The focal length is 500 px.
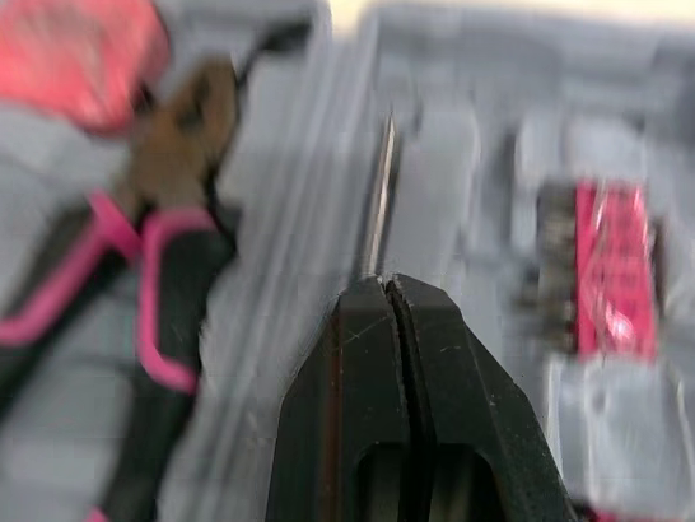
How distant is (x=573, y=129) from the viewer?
0.139m

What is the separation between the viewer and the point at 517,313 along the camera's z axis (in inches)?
4.83

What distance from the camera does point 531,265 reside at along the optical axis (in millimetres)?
127

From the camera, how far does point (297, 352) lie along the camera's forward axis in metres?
0.110

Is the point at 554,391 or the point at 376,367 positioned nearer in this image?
the point at 376,367

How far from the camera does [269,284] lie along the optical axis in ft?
0.388

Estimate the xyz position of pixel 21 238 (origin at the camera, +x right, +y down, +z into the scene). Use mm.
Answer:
(-86, -6, 130)

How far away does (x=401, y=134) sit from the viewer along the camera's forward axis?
14.2 centimetres

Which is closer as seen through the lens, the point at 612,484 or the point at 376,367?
the point at 376,367

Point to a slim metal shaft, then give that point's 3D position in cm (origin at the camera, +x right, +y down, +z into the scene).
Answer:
(378,199), at (0.8, -1.6, 13.2)

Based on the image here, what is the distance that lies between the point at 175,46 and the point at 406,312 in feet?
0.436

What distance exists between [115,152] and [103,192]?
0.051 feet

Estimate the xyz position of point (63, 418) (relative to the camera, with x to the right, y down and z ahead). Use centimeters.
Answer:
(-6.3, 3.5, 11.0)

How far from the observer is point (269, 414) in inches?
4.10

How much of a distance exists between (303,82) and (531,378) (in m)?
0.102

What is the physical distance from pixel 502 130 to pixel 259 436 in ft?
0.352

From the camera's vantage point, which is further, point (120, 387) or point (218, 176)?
point (218, 176)

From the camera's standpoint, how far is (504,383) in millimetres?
67
